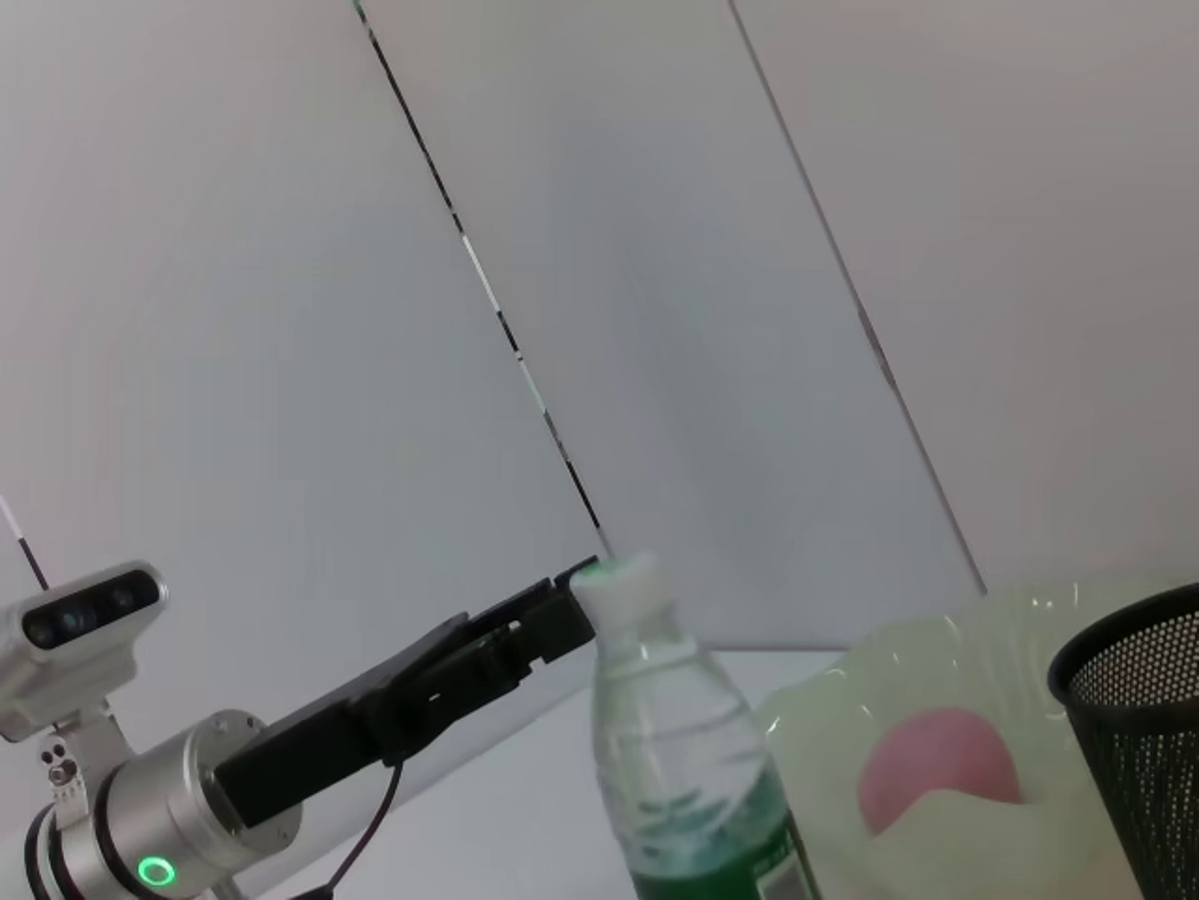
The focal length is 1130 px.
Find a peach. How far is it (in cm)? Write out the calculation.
Location: (937, 773)
Edges: (858, 781), (1007, 749)
Span in the image = √((1007 - 858)² + (781 - 749)²) = 152 px
True span ≈ 6.4 cm
Depth = focal length × true span / span in the image = 1130 × 6.4 / 152 = 47.6 cm
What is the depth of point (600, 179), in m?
0.778
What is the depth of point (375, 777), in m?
0.907
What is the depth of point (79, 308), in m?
0.811
